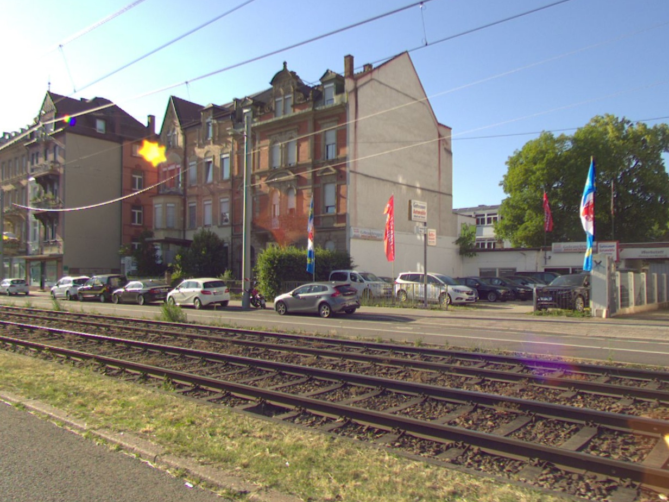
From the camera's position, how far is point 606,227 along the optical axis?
5896 cm

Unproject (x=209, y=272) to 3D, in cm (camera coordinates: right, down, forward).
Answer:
(-989, 165, 4306)

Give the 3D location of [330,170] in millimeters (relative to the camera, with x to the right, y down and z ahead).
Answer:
(-246, -5342, 37127)

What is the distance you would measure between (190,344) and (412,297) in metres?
18.3

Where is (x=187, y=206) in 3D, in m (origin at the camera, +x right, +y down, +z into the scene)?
(-13.14, -3.90, 48.77)

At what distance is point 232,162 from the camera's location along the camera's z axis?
4456 centimetres

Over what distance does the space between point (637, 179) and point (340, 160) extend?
140ft

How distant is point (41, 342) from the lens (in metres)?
11.6

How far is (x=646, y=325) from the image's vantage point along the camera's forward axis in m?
17.7

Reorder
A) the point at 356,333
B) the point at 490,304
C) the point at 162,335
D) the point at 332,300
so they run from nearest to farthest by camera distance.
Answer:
the point at 162,335 < the point at 356,333 < the point at 332,300 < the point at 490,304

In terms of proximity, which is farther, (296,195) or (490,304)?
(296,195)

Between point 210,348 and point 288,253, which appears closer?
point 210,348

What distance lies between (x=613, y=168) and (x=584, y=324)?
42.5 metres

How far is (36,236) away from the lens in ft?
184

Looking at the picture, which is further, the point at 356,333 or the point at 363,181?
the point at 363,181

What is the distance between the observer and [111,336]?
14057mm

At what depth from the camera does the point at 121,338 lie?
522 inches

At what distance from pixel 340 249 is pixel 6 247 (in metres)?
41.4

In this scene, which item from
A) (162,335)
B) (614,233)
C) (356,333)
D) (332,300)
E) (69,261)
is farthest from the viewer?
(614,233)

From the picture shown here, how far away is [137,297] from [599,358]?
2832 centimetres

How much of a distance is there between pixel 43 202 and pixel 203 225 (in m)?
17.2

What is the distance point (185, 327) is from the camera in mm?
15504

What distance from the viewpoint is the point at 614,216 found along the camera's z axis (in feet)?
198
